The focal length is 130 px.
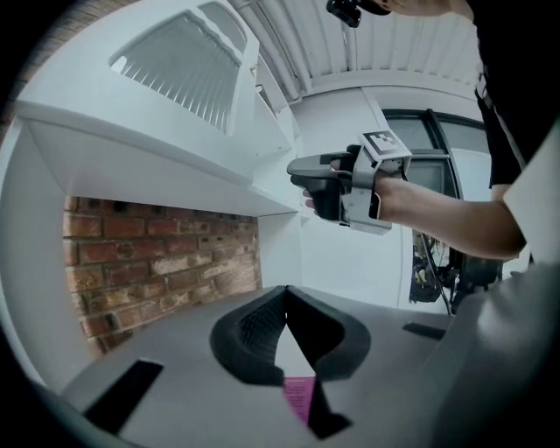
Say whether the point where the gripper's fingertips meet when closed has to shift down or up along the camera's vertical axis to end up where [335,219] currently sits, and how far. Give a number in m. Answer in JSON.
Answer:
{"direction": "up", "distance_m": 0.060}

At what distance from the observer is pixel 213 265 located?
19.21 inches

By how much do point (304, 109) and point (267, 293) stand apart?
67.94 inches

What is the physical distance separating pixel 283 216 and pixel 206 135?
0.51 m

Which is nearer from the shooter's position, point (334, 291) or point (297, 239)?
point (297, 239)

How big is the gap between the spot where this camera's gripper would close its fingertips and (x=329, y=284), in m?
1.14

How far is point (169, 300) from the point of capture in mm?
298

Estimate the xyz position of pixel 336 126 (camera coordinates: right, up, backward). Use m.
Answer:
(0.530, 0.952, -1.075)

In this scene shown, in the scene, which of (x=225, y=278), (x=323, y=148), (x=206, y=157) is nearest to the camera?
(x=206, y=157)

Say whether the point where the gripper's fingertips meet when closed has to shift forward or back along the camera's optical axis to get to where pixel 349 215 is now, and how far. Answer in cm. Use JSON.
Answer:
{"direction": "forward", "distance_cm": 5.7}

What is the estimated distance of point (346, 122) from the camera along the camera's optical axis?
1.04m

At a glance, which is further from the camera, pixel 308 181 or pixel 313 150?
pixel 313 150

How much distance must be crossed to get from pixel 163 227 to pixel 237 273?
403mm

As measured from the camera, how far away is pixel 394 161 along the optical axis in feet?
0.49

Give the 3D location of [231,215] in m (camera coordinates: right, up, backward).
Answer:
(-0.246, 0.036, -0.611)

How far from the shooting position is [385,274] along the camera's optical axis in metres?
0.91

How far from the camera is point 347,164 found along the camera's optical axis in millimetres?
181

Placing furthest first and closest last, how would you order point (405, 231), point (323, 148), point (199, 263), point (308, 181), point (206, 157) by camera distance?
1. point (323, 148)
2. point (405, 231)
3. point (199, 263)
4. point (308, 181)
5. point (206, 157)

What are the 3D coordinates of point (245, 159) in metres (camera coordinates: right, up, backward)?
(-0.063, 0.107, -0.206)

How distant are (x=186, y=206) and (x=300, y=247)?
473mm

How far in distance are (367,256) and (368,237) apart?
0.16 metres

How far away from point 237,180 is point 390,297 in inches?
55.85

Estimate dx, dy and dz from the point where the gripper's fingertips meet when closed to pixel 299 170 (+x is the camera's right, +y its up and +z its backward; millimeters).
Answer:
(20, 141, -98)

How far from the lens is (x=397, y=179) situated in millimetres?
155

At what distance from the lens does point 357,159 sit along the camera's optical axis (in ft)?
0.51

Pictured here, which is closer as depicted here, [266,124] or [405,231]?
[266,124]

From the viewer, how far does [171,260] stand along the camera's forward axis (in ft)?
1.10
